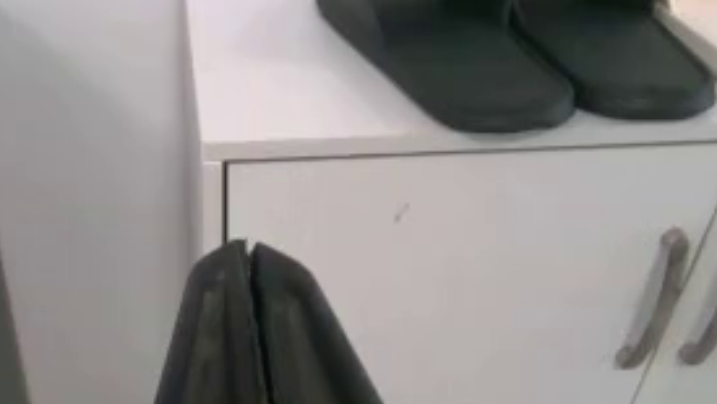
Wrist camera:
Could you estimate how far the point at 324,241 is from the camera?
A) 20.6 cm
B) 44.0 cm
B) 44.0 cm
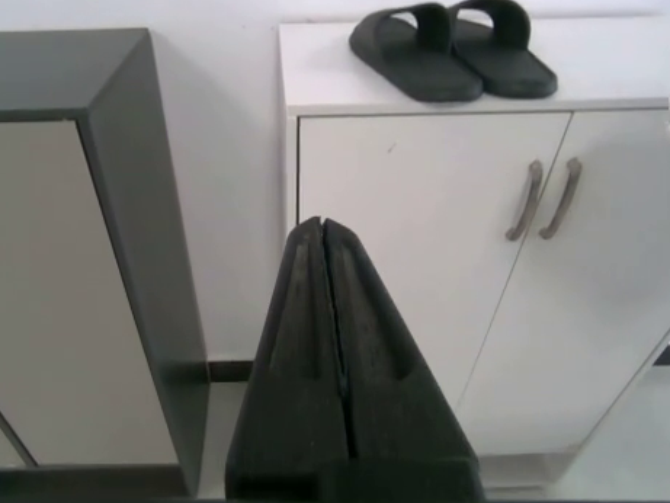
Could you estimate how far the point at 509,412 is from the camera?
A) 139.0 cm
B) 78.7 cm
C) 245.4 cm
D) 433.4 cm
B) 78.7 cm
